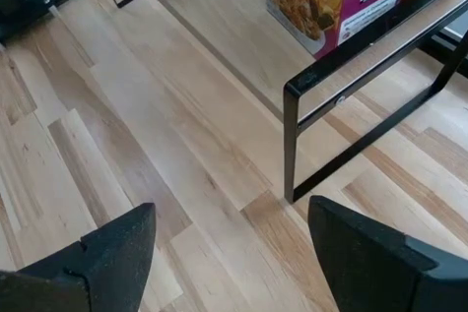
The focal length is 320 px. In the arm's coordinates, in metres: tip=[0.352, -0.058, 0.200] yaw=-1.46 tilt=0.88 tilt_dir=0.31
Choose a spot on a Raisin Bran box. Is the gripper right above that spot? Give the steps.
Raisin Bran box: pixel (323, 7)
Where the gripper would land: (268, 281)
Error right in the picture ≈ 0.050 m
Error up in the picture ≈ 0.109 m
Picture right, in the arm's axes = (cos(yaw), sin(yaw)) = (cos(-1.46), sin(-1.46)) = (0.111, -0.994)
Picture up, in the arm's axes = (-sin(yaw), cos(yaw)) = (0.994, 0.111)
Move = error right * picture right + error up * picture up = 0.050 * (0.111, -0.994) + 0.109 * (0.994, 0.111) = (0.114, -0.038) m
Goal = tip + move = (0.352, -0.058) + (0.114, -0.038) = (0.466, -0.096) m
Length of the move = sqrt(0.114^2 + (-0.038)^2) = 0.120 m
Lined up (within 0.02 m)? 0.120 >= 0.02, so no
